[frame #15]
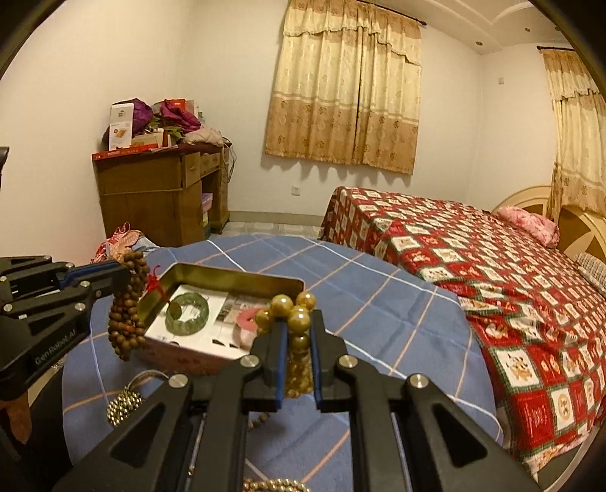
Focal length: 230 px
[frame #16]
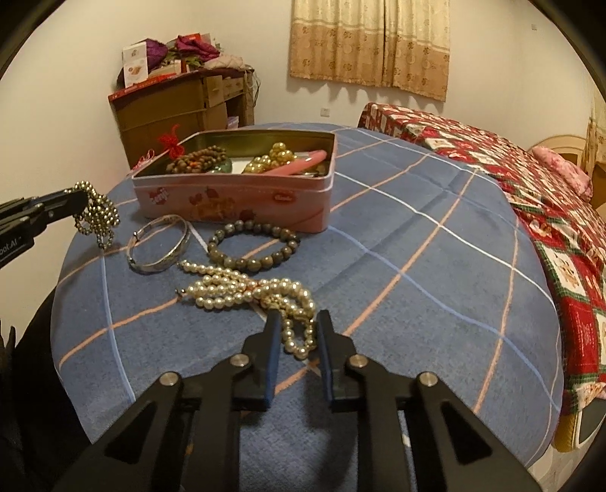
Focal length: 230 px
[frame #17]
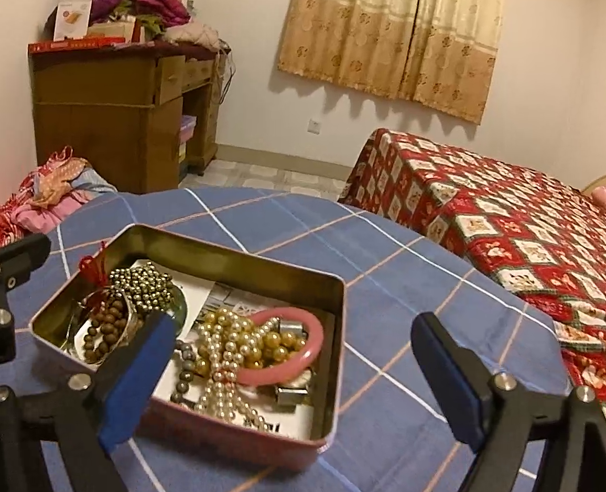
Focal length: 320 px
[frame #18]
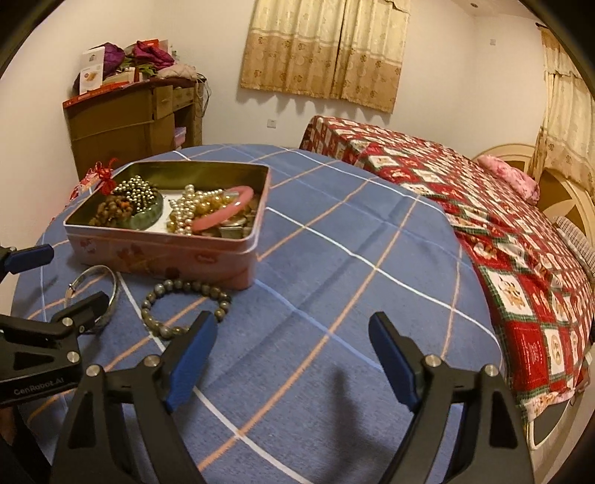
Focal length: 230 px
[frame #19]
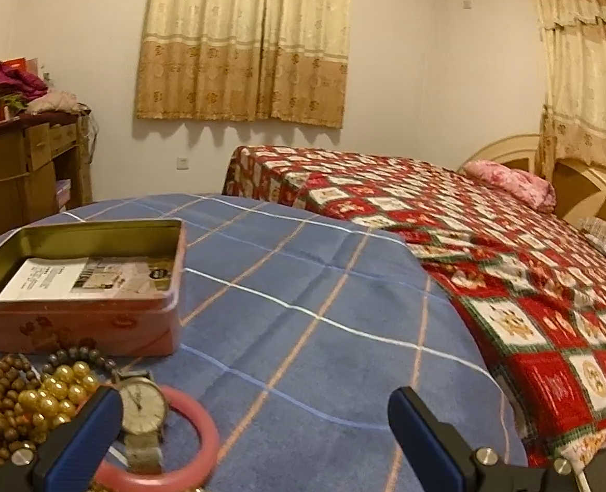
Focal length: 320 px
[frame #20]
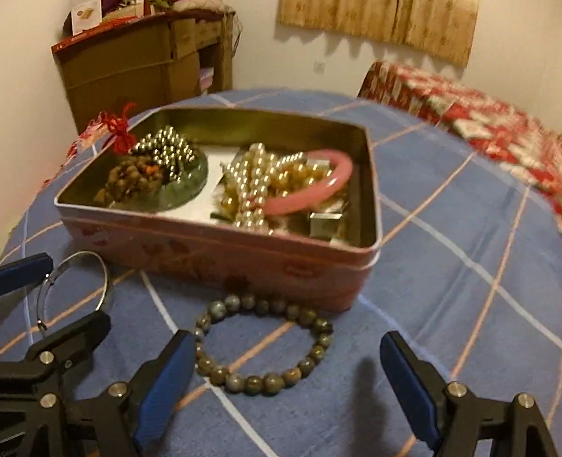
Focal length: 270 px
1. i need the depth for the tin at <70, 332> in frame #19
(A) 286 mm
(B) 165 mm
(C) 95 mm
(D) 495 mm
(B) 165 mm
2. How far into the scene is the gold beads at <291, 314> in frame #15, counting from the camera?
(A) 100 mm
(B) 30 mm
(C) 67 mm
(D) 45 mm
(A) 100 mm
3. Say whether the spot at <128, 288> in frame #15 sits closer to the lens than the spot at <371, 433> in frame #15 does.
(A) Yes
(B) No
(B) No
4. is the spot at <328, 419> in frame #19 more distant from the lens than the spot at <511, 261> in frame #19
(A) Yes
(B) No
(B) No
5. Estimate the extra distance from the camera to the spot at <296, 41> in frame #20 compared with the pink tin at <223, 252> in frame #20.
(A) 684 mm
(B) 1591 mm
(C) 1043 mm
(B) 1591 mm
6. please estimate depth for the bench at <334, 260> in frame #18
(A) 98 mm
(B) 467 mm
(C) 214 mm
(C) 214 mm
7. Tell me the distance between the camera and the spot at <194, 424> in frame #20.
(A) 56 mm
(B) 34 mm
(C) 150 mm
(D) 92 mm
(D) 92 mm
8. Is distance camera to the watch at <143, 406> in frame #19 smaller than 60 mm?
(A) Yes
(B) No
(B) No
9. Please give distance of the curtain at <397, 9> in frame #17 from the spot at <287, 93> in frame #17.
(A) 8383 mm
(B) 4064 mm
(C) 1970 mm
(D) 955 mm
(D) 955 mm
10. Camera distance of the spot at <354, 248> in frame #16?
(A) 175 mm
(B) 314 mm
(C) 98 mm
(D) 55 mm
(A) 175 mm
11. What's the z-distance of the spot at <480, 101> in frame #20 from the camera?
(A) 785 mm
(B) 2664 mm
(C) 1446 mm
(A) 785 mm
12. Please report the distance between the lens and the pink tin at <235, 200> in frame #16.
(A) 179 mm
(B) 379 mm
(A) 179 mm
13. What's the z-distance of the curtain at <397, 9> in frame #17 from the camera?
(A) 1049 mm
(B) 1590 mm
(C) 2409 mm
(B) 1590 mm
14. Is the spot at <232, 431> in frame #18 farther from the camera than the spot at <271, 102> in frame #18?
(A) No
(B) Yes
(A) No
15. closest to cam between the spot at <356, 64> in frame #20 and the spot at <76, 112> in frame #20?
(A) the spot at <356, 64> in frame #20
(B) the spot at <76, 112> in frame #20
(B) the spot at <76, 112> in frame #20
